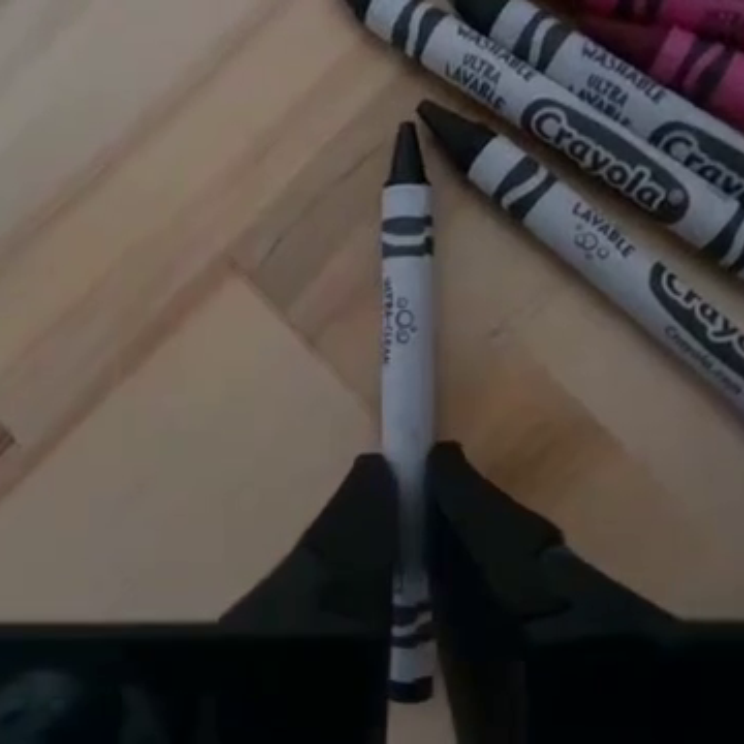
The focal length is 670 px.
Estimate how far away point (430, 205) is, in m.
0.10
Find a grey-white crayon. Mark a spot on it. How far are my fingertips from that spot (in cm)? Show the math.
Where the fingertips would meet: pixel (420, 495), depth ≈ 11.0 cm
Grey-white crayon: pixel (406, 311), depth ≈ 9.4 cm
Ahead = object depth − fingertip depth = 9.4 − 11.0 = -1.6 cm
Right of the fingertips ≈ -0.3 cm
Down from the fingertips ≈ -2.8 cm
Total distance = √(ahead² + right² + down²) = √((-1.6)² + (-0.3)² + (-2.8)²) = 3.2 cm
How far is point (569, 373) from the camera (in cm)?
9.4
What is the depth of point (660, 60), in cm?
9.1
